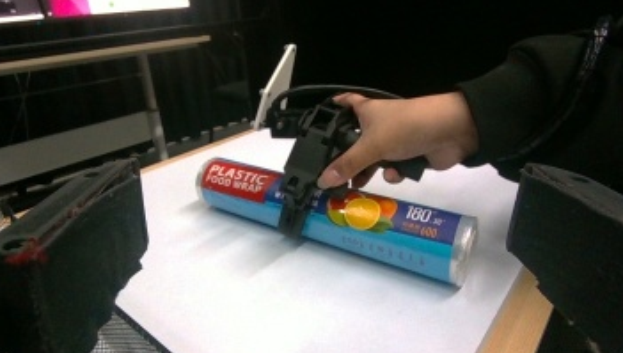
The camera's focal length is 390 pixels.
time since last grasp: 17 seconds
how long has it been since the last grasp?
it's been 17 seconds since the last grasp.
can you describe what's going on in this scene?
someone in a dark long sleeve is holding a black device against a colourful item on a white-topped table. black gripper jaws show at both sides of the view, and the background is mostly dark with another table and part of a lit screen.
From the viewpoint of this shot, is the roll located at (x=394, y=224) under 23 centimeters away? (yes/no)
No.
depth of the point at (x=444, y=254)
Use cm. No need to be exact. Number only.
30
What's the front-to-back distance from the point at (x=600, y=80) to the point at (x=350, y=192), relative to the camera in cm? No need to be exact. Number only.
12
distance from camera to the point at (x=281, y=227) in cm? No need to be exact. Number only.
37
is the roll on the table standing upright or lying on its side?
it's lying on its side.
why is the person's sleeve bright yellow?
the sleeve isn't yellow, it's black or very dark.
